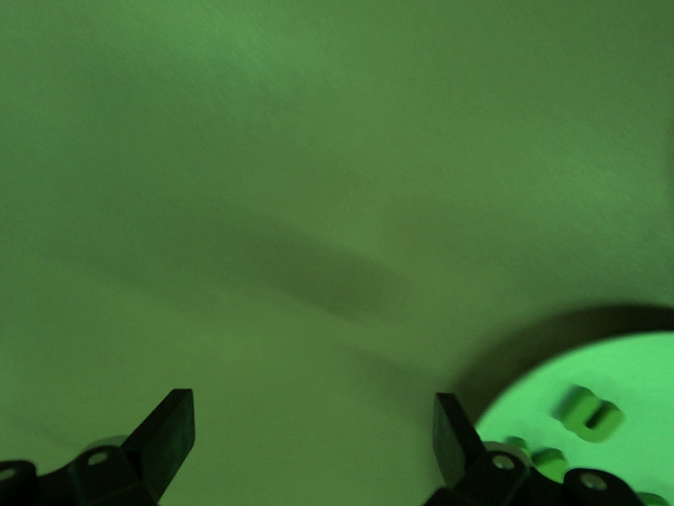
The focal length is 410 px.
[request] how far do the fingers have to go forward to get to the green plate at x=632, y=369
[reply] 4.1 centimetres from the fingertips.
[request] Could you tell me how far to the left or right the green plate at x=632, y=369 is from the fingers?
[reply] 15.8 centimetres right, approximately.
